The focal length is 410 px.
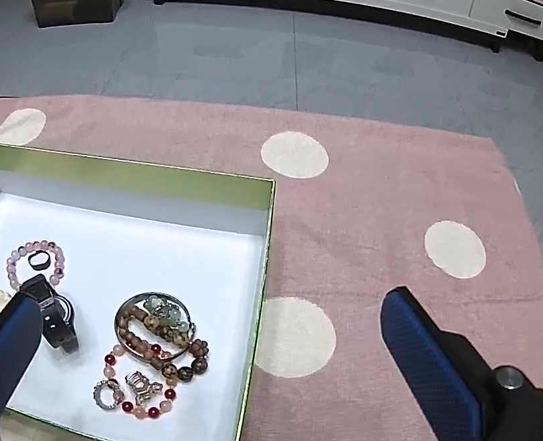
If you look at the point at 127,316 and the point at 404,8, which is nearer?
the point at 127,316

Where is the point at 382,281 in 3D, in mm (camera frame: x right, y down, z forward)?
(99, 54, 351)

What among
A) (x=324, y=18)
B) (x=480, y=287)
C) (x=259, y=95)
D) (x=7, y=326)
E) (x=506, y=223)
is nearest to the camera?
(x=7, y=326)

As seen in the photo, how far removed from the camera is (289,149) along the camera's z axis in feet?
1.45

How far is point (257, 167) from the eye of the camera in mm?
420

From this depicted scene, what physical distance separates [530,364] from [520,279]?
9.2cm

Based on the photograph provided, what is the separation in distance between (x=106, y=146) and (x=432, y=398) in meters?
0.41

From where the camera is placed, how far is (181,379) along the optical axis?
274mm

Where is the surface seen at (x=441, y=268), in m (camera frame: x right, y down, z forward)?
(0.162, 0.048, 0.365)

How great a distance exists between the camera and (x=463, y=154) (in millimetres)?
468

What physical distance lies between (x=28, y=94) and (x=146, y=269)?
117.5 centimetres

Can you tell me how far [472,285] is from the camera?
35.6cm

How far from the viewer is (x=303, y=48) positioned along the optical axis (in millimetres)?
1460

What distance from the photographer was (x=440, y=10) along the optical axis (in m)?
1.56

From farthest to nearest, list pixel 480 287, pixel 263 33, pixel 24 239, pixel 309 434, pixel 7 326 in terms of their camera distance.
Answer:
pixel 263 33 → pixel 480 287 → pixel 24 239 → pixel 309 434 → pixel 7 326

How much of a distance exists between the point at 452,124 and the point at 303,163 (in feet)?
3.55

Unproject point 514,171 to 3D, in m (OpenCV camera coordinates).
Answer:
(0.819, -0.136, 1.188)

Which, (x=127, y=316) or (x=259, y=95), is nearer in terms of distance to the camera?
(x=127, y=316)

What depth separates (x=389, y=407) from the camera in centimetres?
28.2

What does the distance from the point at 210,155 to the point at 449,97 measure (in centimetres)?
128.2

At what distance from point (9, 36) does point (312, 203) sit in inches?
67.24

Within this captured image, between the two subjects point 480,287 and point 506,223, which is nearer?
point 480,287

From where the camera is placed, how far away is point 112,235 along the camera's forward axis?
344 millimetres
